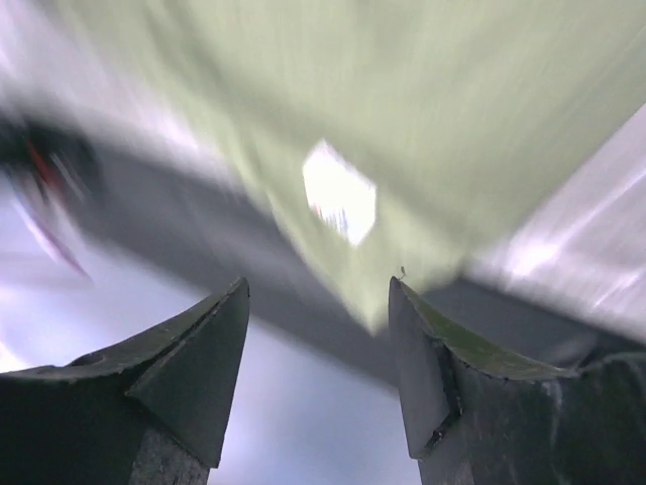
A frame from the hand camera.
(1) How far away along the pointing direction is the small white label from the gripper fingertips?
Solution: 9.8 centimeters in the pointing direction.
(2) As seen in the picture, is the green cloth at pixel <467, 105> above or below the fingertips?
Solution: The green cloth at pixel <467, 105> appears above the fingertips in the picture.
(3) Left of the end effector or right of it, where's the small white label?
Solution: The small white label? right.
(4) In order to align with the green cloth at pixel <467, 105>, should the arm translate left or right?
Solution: Right.
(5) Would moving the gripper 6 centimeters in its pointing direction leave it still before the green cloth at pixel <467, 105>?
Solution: Yes.
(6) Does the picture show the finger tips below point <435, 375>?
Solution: No.
